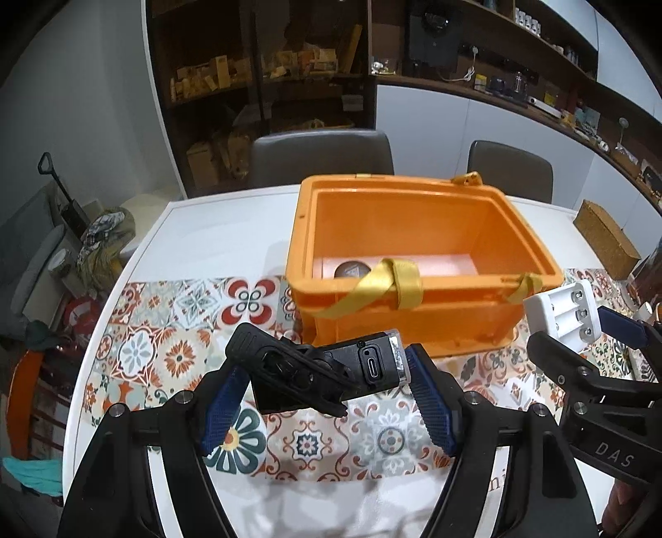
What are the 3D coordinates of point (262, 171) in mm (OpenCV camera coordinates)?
(-167, -280, 594)

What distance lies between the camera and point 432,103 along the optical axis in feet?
2.363

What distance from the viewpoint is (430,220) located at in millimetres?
343

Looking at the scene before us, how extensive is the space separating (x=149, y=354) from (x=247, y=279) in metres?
0.202

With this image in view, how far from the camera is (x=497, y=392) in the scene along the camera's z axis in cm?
25.2

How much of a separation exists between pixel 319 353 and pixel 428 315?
0.165 m

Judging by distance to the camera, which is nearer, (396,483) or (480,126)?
(396,483)

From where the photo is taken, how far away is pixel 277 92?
3.515ft

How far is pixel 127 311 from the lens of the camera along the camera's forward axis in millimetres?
355

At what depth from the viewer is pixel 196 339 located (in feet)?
1.061

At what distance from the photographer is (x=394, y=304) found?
8.08 inches

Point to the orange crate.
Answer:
(414, 317)

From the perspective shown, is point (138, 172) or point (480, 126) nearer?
point (480, 126)

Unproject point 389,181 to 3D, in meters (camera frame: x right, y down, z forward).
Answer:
(0.080, -0.130, 0.307)

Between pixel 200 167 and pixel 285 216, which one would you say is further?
pixel 200 167

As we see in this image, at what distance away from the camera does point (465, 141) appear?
837 mm

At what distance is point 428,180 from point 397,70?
961 millimetres

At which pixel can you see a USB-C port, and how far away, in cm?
[373, 368], 10.2 cm

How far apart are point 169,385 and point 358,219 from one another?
13.73 inches
